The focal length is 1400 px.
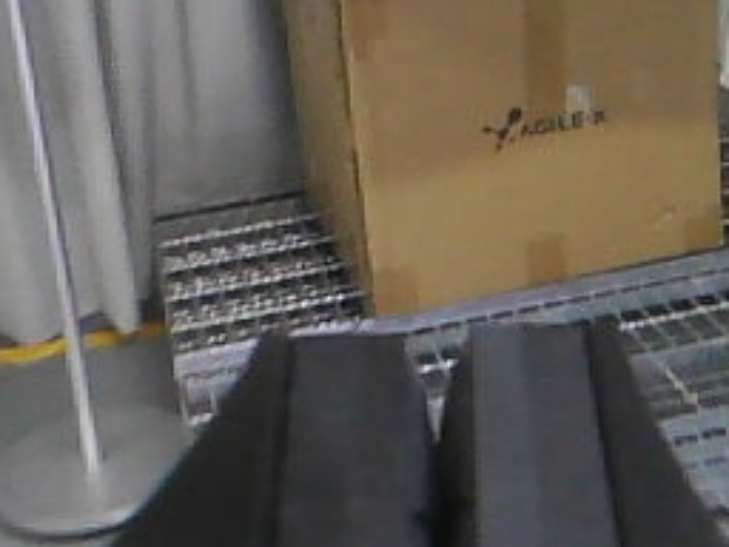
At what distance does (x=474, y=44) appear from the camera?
5.564ft

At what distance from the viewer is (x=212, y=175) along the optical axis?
2.379m

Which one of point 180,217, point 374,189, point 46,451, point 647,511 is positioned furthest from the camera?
point 180,217

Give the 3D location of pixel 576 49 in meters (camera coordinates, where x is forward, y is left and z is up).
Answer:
(1.732, -0.266, 0.278)

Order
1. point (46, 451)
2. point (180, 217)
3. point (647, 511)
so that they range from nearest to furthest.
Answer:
point (647, 511), point (46, 451), point (180, 217)

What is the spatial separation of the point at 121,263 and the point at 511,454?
2.208 m

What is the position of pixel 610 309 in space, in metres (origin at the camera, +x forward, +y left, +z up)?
(1.836, -0.320, -0.046)

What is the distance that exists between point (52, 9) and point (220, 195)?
0.464 metres

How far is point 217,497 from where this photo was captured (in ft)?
0.311

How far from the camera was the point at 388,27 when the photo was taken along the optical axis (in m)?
1.661

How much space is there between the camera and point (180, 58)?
2290 mm

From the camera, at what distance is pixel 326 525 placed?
3.60 inches

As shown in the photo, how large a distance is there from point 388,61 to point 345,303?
1.225ft

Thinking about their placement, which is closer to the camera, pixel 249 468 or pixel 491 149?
pixel 249 468

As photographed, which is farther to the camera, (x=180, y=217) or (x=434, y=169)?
(x=180, y=217)

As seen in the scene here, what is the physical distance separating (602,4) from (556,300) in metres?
0.386

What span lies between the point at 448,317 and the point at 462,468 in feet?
5.550

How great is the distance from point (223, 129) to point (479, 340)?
2.273 meters

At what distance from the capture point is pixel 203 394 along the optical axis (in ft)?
5.792

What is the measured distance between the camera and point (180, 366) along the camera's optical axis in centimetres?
179.1

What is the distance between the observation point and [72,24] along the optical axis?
211.4cm

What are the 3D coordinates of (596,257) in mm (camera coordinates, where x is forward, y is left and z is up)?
(1853, -306, 20)

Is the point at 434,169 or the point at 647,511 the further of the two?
the point at 434,169
